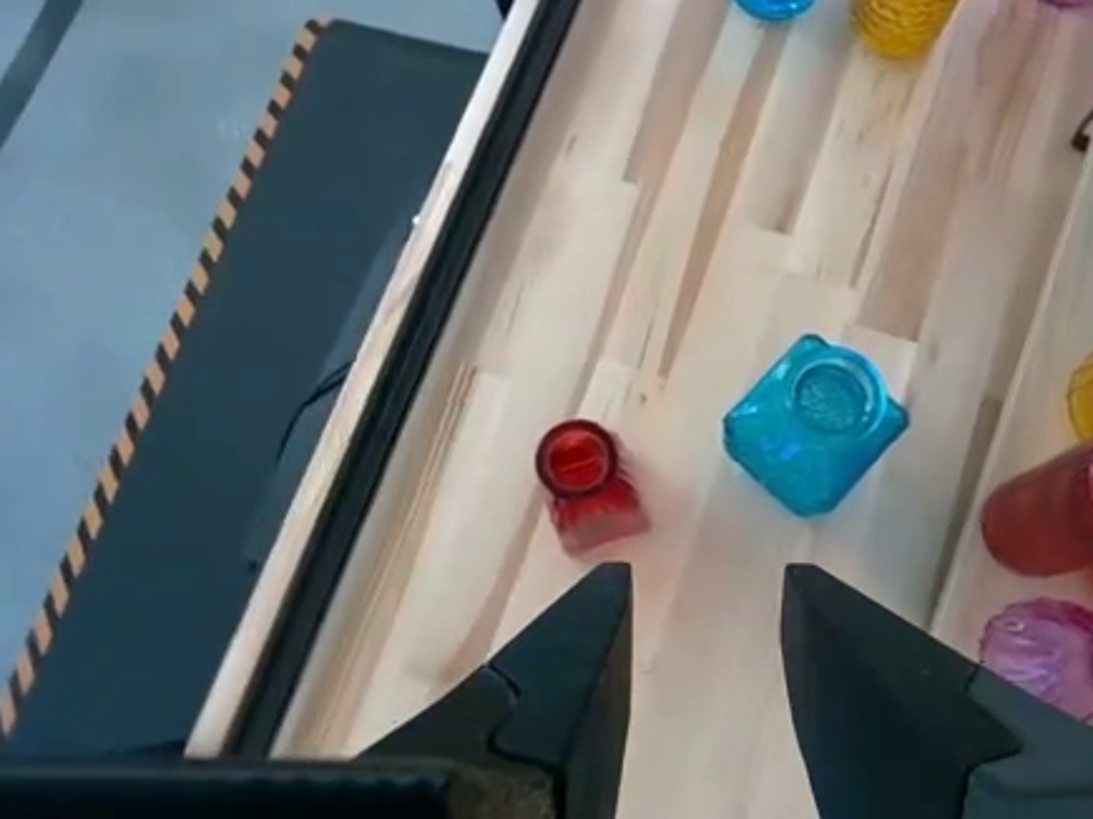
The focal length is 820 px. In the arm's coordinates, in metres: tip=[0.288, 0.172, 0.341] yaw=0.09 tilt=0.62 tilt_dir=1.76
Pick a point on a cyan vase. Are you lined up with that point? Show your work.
Cyan vase: pixel (815, 428)
Going straight down, the gripper lands at: (712, 666)
Error right in the image ≈ 0.047 m
Error up in the image ≈ 0.097 m
Image right, in the arm's axes = (cos(yaw), sin(yaw)) = (cos(0.09), sin(0.09)) = (0.996, 0.090)
Image up, in the arm's axes = (-sin(yaw), cos(yaw)) = (-0.090, 0.996)
Move = error right × image right + error up × image up = 0.047 × (0.996, 0.090) + 0.097 × (-0.090, 0.996) = (0.038, 0.101) m
Target = tip + move = (0.288, 0.172) + (0.038, 0.101) = (0.326, 0.273) m
Length of the move = √(0.038² + 0.101²) = 0.108 m
Lined up (within 0.02 m)? 0.108 ≥ 0.02, so no
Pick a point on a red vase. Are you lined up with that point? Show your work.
Red vase: pixel (581, 478)
Going straight down, the gripper lands at: (712, 666)
Error right in the image ≈ -0.056 m
Error up in the image ≈ 0.078 m
Image right, in the arm's axes = (cos(yaw), sin(yaw)) = (cos(0.09), sin(0.09)) = (0.996, 0.090)
Image up, in the arm's axes = (-sin(yaw), cos(yaw)) = (-0.090, 0.996)
Move = error right × image right + error up × image up = -0.056 × (0.996, 0.090) + 0.078 × (-0.090, 0.996) = (-0.063, 0.073) m
Target = tip + move = (0.288, 0.172) + (-0.063, 0.073) = (0.225, 0.245) m
Length of the move = √((-0.063)² + 0.073²) = 0.096 m
Lined up (within 0.02 m)? 0.096 ≥ 0.02, so no
